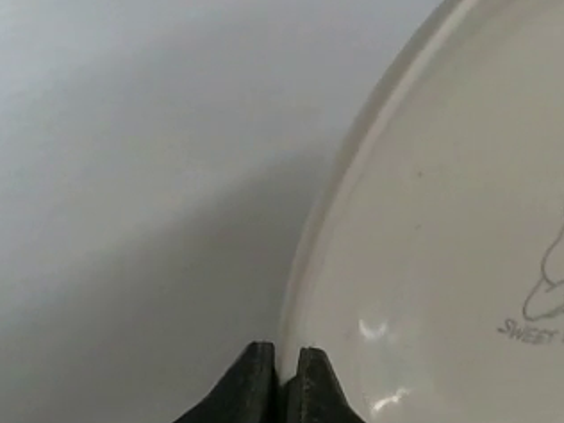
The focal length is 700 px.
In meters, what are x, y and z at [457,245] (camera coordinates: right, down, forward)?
(0.040, 0.008, 0.157)

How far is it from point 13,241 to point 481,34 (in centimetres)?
20.2

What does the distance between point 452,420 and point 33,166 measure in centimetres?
18.8

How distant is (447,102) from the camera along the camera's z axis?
14.1cm

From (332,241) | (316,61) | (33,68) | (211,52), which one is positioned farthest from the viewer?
(316,61)

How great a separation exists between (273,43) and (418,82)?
0.210 metres

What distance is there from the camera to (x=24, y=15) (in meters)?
0.279

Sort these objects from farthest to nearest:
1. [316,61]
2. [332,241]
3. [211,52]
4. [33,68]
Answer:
[316,61] → [211,52] → [33,68] → [332,241]

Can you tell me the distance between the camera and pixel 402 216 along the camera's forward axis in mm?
147

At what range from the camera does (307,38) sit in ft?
1.134

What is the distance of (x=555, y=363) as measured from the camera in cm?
18.8

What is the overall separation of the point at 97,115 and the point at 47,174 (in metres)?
0.032

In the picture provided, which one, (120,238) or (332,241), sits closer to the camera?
(332,241)

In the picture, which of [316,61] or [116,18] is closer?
[116,18]

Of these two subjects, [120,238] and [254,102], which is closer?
[120,238]

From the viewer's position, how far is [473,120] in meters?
0.145

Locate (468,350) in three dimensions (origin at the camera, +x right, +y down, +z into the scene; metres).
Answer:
(0.047, 0.035, 0.171)

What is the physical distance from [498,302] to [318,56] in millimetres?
207

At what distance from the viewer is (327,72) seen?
0.351 metres

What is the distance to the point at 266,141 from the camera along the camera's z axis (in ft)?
1.090

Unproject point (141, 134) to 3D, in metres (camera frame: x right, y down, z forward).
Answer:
(-0.059, -0.031, 0.301)

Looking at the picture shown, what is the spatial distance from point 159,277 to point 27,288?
5.4 cm

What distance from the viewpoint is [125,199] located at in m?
0.297
